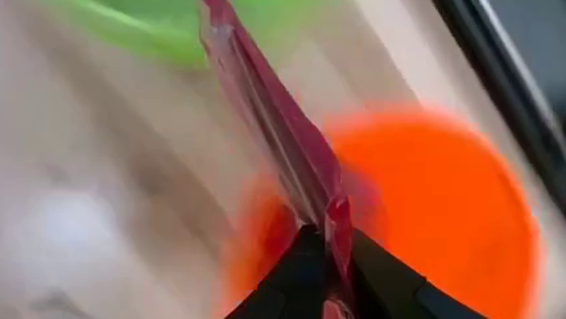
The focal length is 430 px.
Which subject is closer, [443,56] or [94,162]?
[94,162]

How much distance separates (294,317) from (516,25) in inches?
13.47

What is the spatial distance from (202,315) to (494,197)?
19.1 cm

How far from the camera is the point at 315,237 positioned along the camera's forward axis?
0.315ft

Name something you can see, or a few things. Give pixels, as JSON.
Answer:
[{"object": "red packet", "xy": [272, 127]}]

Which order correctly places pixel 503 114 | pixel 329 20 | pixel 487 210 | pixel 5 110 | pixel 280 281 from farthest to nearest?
pixel 503 114 > pixel 329 20 > pixel 5 110 > pixel 487 210 > pixel 280 281

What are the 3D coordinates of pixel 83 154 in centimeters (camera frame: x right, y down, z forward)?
(-12.0, -0.3, 26.3)

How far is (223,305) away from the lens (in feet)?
0.918

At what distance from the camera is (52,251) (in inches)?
10.12

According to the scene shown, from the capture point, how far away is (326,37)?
0.986ft

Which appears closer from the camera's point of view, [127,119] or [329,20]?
[127,119]

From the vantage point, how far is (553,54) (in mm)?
332

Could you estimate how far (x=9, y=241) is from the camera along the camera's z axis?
252 mm

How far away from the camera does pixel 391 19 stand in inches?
12.27

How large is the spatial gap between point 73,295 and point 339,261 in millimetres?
226

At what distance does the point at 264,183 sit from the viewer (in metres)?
0.288

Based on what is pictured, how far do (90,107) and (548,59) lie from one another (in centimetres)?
33.3

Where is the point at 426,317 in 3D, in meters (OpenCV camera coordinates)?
(0.021, 0.023, 0.061)
